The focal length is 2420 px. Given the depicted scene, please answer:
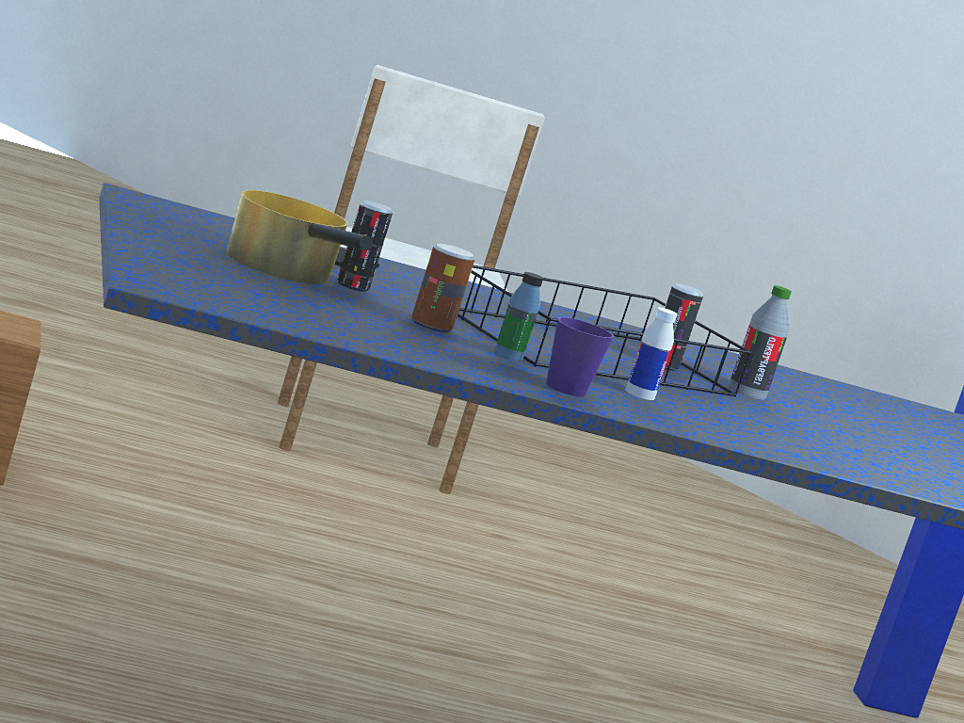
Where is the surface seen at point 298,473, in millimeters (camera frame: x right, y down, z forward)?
(-403, 246, 5339)

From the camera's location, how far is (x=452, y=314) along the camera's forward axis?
143.85 inches

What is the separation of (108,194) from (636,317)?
2.97m

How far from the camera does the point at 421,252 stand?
574.3cm

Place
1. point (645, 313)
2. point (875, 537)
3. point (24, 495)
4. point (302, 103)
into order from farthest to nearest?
point (302, 103) → point (645, 313) → point (875, 537) → point (24, 495)

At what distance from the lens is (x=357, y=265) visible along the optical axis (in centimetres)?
374.6

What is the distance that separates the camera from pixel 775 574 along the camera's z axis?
5733mm

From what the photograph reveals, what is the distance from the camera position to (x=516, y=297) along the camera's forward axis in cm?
360.5

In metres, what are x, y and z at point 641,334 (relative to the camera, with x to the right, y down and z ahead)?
(0.244, -0.041, 3.712)

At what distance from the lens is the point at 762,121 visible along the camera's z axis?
644.3 cm

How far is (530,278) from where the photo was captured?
359.8 cm

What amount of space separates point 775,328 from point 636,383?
1.129ft

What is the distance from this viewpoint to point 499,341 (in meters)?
3.62

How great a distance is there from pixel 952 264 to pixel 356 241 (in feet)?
9.56

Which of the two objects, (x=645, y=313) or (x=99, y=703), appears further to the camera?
(x=645, y=313)

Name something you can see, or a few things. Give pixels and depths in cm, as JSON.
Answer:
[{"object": "can", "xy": [361, 261], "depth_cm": 374.4}, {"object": "cup", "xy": [576, 355], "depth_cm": 349.0}]

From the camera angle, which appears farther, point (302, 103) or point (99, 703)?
point (302, 103)

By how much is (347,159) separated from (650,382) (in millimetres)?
3802
